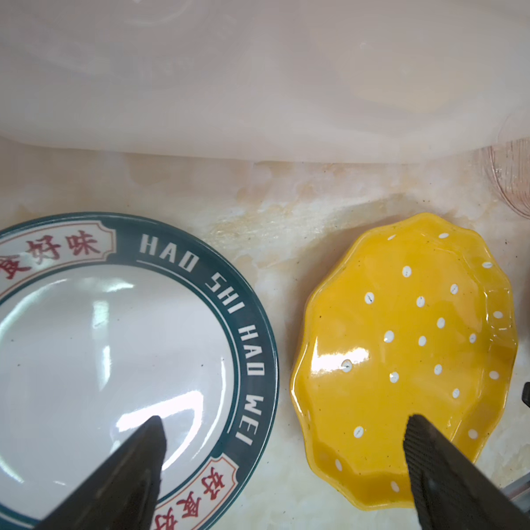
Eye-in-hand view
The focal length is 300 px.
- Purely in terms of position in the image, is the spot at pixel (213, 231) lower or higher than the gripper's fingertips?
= Higher.
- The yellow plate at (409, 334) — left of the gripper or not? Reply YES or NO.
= NO.
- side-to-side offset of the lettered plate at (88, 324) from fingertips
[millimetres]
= left by 106
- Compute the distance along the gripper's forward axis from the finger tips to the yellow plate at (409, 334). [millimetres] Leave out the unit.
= 117
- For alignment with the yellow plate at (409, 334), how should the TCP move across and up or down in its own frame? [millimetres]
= right by 94 and down by 62
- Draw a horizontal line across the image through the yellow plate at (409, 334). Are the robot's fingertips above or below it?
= Below.
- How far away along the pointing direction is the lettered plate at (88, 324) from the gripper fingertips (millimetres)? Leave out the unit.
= 64
